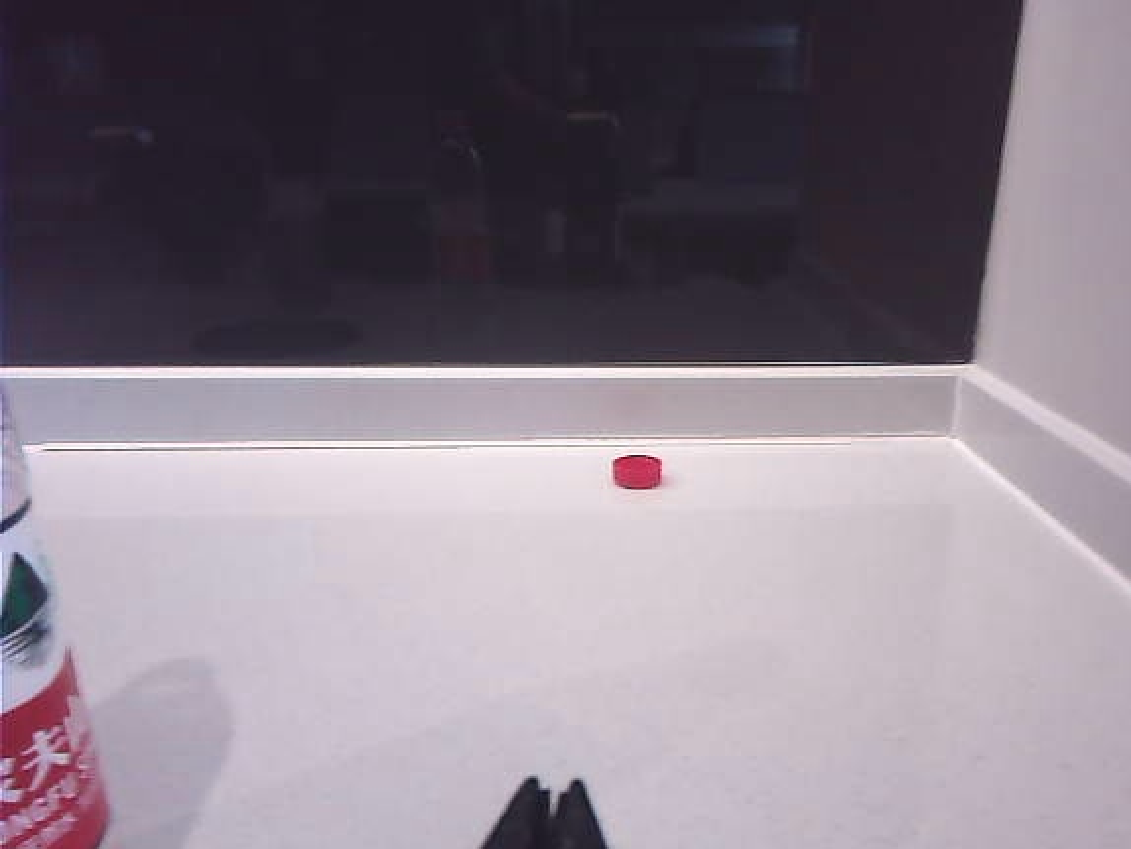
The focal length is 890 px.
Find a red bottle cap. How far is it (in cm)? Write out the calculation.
Location: (637, 471)
Opposite edges: (611, 471), (663, 471)
Span in pixels = 663 - 611 = 52 px
Real span: about 3.4 cm
Distance = focal length * real span / span in pixels = 890 * 3.4 / 52 = 58.2 cm
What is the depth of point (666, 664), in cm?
38.3
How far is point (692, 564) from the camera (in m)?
0.475
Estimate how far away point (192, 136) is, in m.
0.596
